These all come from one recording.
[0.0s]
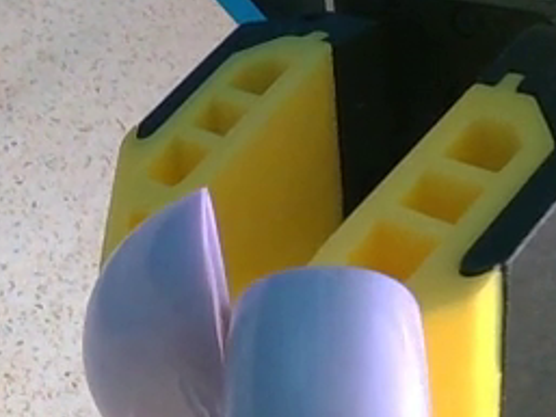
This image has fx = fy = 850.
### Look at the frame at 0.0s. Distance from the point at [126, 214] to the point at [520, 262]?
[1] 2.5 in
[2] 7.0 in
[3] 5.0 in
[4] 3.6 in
1

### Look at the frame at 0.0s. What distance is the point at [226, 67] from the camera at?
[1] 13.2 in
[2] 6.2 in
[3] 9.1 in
2

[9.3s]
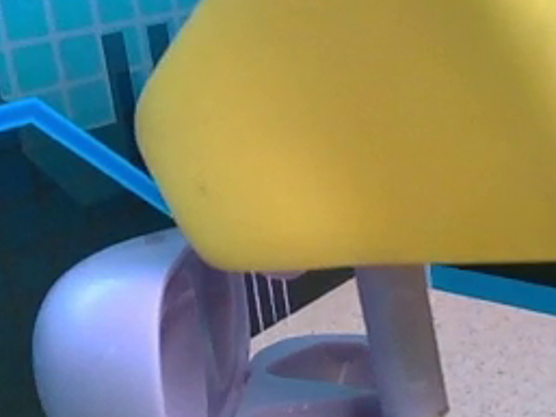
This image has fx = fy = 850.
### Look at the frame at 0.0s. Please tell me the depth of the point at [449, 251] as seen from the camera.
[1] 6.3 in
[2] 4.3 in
2

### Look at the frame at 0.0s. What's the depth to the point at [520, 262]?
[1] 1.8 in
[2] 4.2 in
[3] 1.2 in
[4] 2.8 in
2

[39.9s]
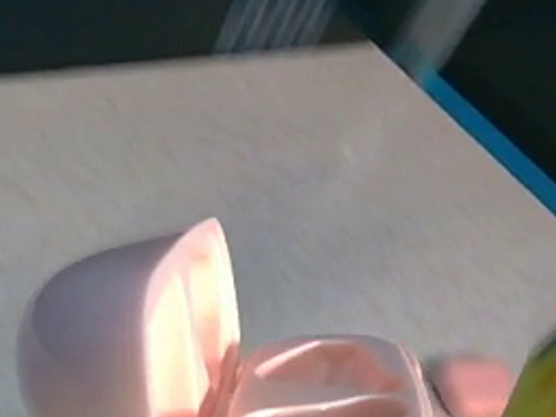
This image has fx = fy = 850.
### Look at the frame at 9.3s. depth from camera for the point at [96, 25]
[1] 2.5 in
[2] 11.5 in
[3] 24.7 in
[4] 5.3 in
3

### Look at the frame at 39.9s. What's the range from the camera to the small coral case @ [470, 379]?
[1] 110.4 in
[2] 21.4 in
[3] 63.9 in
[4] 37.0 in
2

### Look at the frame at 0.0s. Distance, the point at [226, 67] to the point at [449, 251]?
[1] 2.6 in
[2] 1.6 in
1

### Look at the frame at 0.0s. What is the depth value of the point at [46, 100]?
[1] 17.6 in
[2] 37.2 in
1

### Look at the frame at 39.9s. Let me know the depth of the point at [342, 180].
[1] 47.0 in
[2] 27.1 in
2

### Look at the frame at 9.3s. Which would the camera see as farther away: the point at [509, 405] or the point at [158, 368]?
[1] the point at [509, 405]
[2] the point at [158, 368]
1

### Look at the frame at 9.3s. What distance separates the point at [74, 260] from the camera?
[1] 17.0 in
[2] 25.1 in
2

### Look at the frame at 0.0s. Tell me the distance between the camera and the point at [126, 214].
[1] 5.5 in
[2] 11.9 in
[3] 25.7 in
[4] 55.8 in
1

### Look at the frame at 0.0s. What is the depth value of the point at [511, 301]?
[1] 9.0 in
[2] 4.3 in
2

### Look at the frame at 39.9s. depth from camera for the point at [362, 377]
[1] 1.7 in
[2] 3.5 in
2

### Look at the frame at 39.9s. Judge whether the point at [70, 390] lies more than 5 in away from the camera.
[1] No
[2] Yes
1

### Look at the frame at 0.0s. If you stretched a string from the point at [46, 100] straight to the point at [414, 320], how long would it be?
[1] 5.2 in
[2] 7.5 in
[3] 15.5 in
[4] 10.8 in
3

